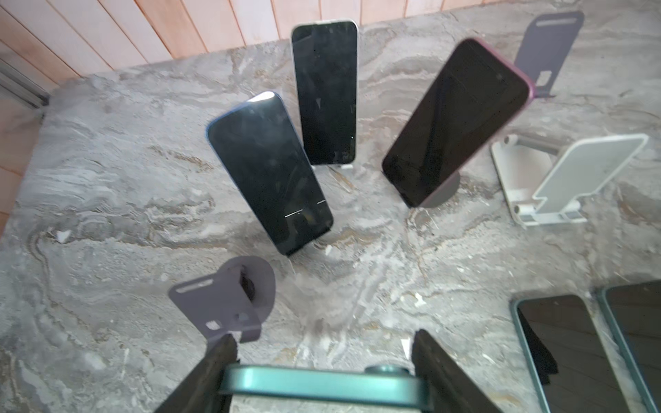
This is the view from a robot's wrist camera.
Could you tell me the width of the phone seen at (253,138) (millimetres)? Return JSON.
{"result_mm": 69}
